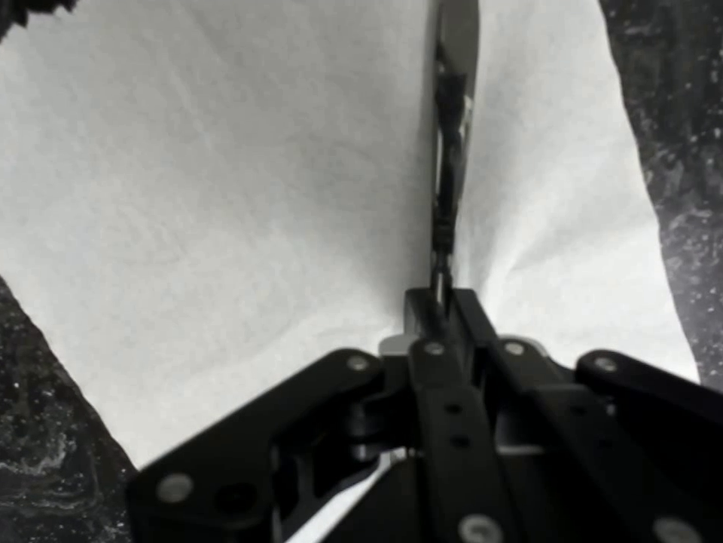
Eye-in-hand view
Point 148,79 lies at roughly 15 centimetres from the camera.
The depth offset of the fork seen at 451,151 relative to point 343,481 is 4 centimetres.
The estimated distance from point 190,385 to the fork seen at 451,151 is 12 centimetres.
Depth-wise, of point 478,82 and point 120,311, the nearer is point 478,82.
Relative to the camera, point 176,197 sits at a depth of 17 centimetres.
The depth of point 190,385 is 19 centimetres.
Straight-line distance, point 148,79 to point 120,311: 7 centimetres.
